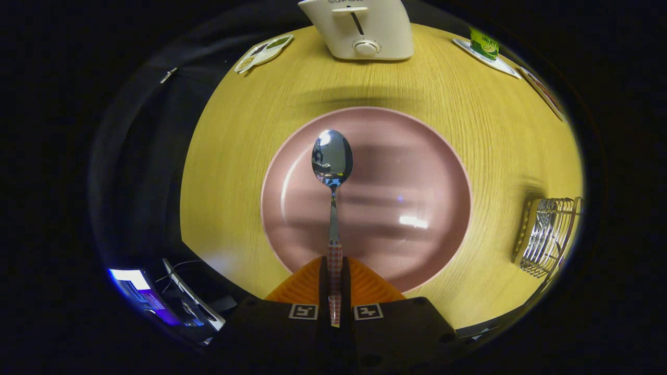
The distance separating the spoon at pixel (x=332, y=172) and the point at (x=321, y=148) is roughly 0.031 metres.
The spoon at pixel (x=332, y=172) lies at roughly 0.164 metres from the camera.
The point at (x=253, y=259) sits 0.214 metres from the camera.
Measured in 3D, the distance from the round wooden table at pixel (x=229, y=172) to the point at (x=310, y=286) is 0.236 metres.
